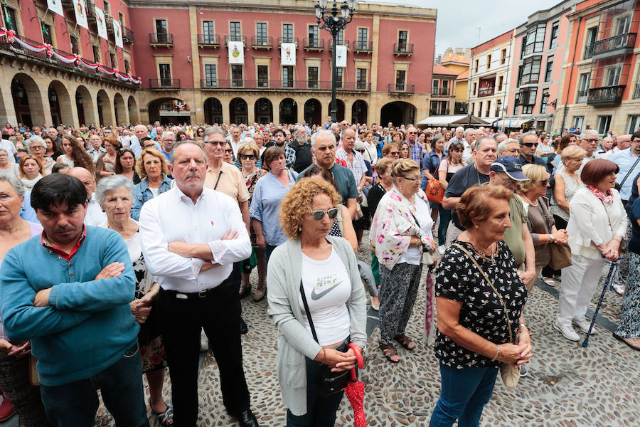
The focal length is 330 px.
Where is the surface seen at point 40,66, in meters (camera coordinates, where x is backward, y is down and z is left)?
(-16.84, -7.57, 14.40)

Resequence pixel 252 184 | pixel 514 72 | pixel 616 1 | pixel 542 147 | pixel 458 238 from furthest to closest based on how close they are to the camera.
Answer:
pixel 514 72, pixel 616 1, pixel 542 147, pixel 252 184, pixel 458 238

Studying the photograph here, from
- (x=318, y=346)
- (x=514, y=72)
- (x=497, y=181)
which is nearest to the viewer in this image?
(x=318, y=346)

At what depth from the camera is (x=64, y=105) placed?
19.6m

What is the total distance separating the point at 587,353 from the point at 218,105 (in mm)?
37173

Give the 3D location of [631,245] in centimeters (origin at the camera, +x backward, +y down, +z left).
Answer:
(-332, 32, -316)

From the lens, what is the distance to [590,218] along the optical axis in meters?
3.23

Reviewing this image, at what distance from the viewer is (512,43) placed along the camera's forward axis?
34.4 meters

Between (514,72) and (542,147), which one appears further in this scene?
(514,72)

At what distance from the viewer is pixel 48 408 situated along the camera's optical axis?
5.54 feet

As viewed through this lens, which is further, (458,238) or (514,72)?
(514,72)

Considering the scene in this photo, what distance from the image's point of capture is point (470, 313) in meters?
1.81

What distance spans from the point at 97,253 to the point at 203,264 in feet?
1.79

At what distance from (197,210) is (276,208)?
1397mm

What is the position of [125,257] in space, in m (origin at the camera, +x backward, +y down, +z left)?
(-1.81, 0.24, 1.08)

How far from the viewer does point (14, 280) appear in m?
1.54

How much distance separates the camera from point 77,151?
4.97 meters

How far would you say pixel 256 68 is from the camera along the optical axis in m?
30.6

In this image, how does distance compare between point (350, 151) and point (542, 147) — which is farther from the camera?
point (542, 147)

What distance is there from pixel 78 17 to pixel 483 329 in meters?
26.6

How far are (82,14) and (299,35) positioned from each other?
1703 cm

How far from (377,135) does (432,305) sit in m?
10.4

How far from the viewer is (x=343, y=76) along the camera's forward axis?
31688mm
